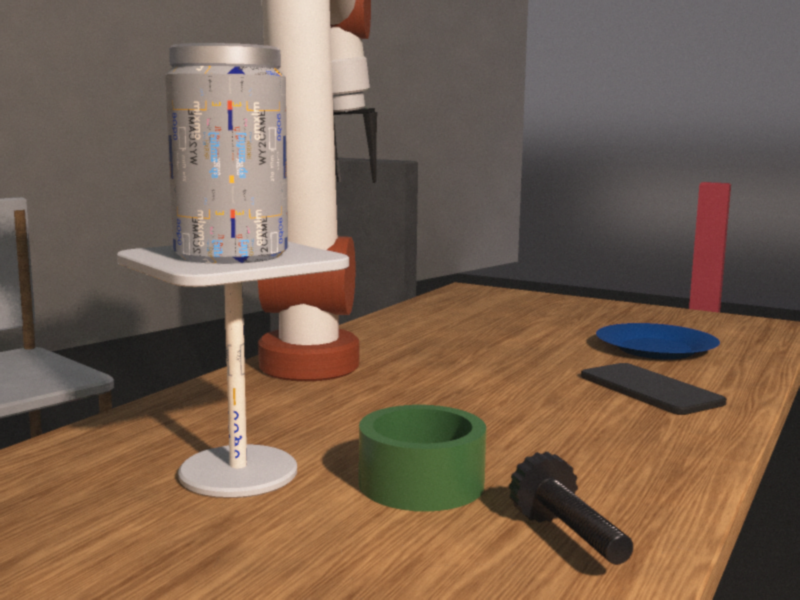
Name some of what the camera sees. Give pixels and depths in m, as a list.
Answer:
- bolt (552, 493): 0.606 m
- phone (654, 388): 0.912 m

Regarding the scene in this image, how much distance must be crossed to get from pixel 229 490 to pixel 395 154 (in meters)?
4.87

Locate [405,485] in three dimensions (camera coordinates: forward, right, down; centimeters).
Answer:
(64.3, 0.4, 13.3)

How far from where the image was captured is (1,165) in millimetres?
3715

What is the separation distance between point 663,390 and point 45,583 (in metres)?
0.61

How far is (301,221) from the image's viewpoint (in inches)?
36.19

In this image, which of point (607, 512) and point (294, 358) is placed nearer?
point (607, 512)

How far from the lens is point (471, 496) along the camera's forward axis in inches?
25.99

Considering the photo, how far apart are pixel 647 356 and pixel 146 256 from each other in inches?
24.72

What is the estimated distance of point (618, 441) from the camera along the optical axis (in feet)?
2.58

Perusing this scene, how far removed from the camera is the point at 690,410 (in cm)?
85.8

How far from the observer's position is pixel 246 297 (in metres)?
4.76

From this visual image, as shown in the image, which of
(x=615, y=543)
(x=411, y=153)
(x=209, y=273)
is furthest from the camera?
(x=411, y=153)

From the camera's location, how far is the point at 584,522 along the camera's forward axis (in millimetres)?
567

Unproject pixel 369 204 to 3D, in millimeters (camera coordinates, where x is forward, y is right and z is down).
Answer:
(2235, -76, -239)

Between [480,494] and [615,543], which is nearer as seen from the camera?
[615,543]

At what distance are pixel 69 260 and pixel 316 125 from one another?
340.9cm

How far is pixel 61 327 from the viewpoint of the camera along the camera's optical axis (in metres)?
4.02
